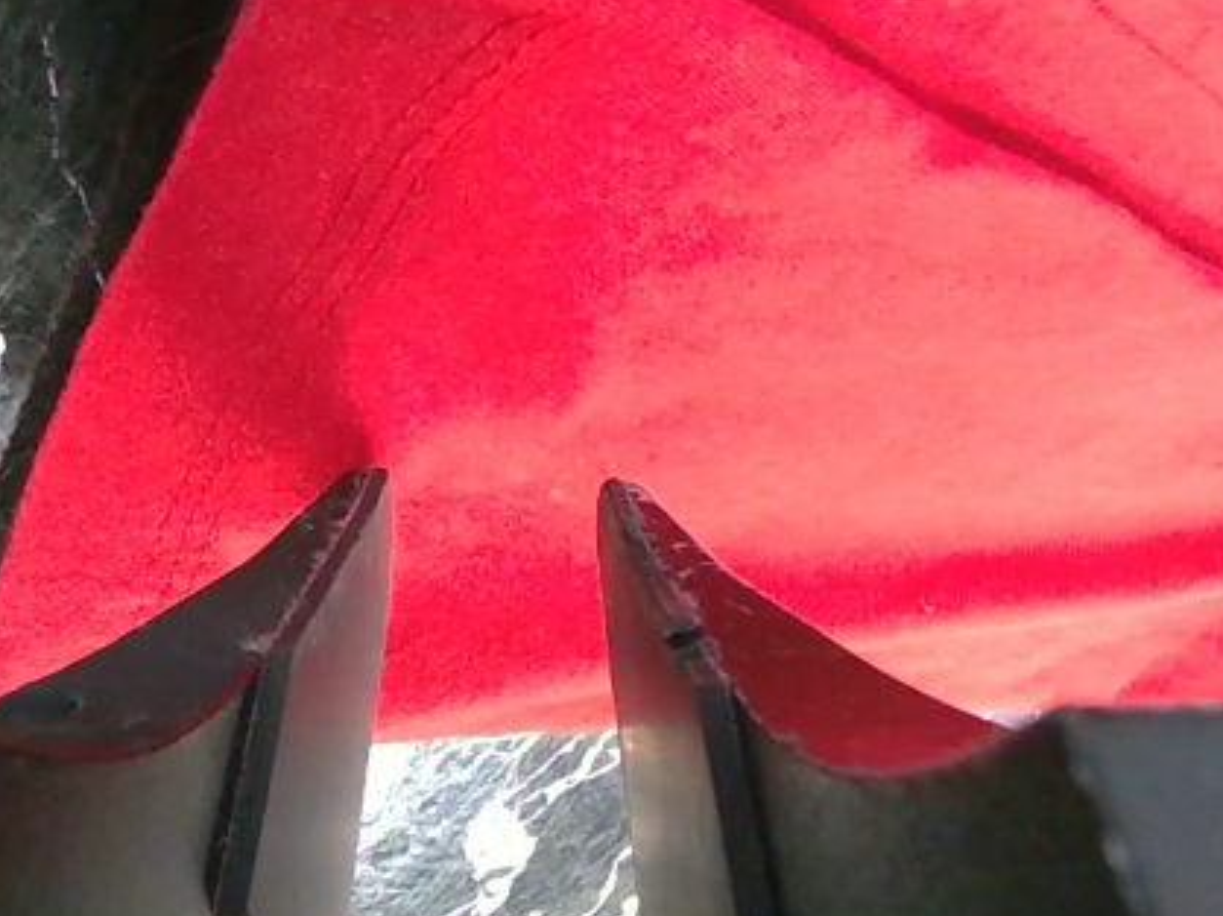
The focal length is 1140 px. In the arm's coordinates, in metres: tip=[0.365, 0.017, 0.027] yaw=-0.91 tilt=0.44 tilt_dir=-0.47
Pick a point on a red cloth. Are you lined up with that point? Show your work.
Red cloth: pixel (844, 95)
Spot straight below the gripper: (449, 427)
Offset right in the image: about 0.051 m
Offset up in the image: about 0.046 m
Image right, in the arm's axes = (cos(yaw), sin(yaw)) = (cos(-0.91), sin(-0.91)) = (0.614, -0.790)
Image up, in the arm's axes = (-sin(yaw), cos(yaw)) = (0.790, 0.614)
Move = offset right * image right + offset up * image up = 0.051 * (0.614, -0.790) + 0.046 * (0.790, 0.614) = (0.068, -0.012) m
Goal = tip + move = (0.365, 0.017) + (0.068, -0.012) = (0.433, 0.005) m
Distance to move = sqrt(0.068^2 + (-0.012)^2) = 0.069 m
Lined up (within 0.02 m)? 0.069 >= 0.02, so no
